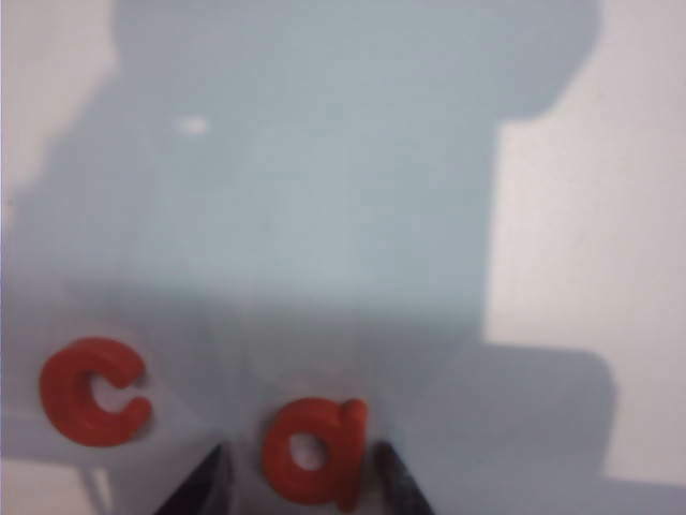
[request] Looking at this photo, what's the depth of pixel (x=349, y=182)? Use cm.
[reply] 8.9 centimetres
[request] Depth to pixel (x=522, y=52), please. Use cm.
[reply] 8.0 centimetres
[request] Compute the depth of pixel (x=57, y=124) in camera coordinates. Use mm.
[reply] 94 millimetres
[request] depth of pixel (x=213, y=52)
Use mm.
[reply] 86 millimetres
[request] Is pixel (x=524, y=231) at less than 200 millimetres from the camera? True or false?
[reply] true
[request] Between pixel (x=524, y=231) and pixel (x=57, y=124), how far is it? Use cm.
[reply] 9.0 centimetres
